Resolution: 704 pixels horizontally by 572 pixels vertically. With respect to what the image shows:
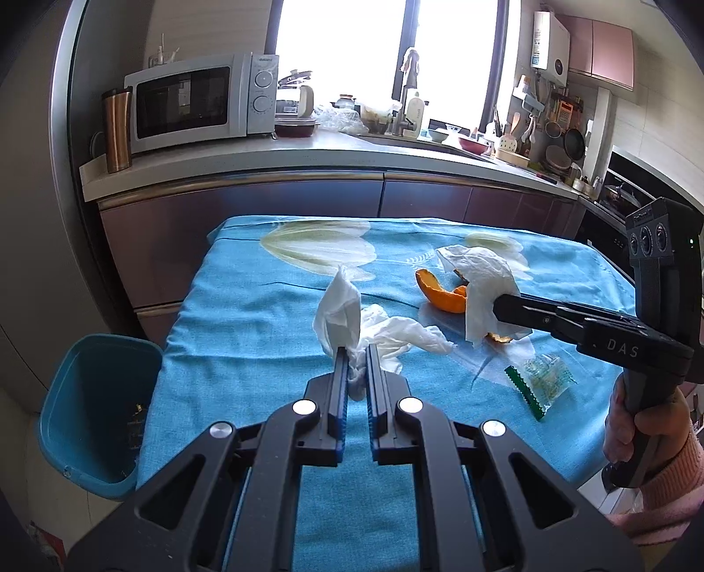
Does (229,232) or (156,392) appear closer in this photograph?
(156,392)

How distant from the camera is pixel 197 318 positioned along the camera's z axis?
0.746 feet

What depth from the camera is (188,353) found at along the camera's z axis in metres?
0.193

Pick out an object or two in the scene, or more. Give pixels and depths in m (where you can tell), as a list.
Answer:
- microwave [198,101]: 0.501 m
- blue tablecloth [247,335]: 0.227 m
- blue bin [93,409]
- kitchen counter [308,154]: 0.550 m
- copper tumbler [117,128]
- crumpled white tissue [348,308]: 0.123 m

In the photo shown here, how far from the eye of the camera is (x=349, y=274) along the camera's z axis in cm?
32.0

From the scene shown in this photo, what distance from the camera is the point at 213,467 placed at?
4.9 cm

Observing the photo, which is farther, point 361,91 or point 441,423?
point 361,91

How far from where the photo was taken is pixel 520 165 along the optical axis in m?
1.250

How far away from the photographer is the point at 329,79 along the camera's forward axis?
974 millimetres

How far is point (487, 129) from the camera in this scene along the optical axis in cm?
140.1

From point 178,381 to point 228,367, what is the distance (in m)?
0.045

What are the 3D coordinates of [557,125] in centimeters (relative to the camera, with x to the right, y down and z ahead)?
(152.8, -119.8, 134.1)

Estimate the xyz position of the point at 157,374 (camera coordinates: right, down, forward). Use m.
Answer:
(-0.251, 0.115, 0.265)

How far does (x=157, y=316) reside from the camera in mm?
610

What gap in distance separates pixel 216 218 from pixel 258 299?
39.6 centimetres

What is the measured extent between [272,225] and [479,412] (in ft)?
1.172

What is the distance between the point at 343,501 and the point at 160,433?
0.136 metres

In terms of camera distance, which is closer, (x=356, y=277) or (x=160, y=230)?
(x=356, y=277)
